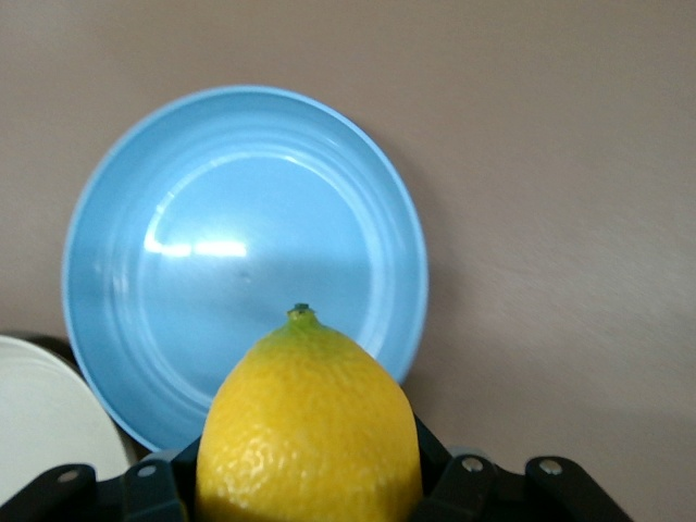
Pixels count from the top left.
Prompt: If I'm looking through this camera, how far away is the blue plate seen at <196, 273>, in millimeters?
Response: Approximately 238 mm.

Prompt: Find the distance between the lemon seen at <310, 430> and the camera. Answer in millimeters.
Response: 94 mm.

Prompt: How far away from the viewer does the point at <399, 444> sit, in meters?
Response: 0.103 m from the camera.

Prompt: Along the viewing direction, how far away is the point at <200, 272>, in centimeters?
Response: 23.8 cm.

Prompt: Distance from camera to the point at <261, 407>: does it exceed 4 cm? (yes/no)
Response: yes

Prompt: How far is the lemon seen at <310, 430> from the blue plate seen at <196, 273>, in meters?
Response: I'd say 0.167 m.

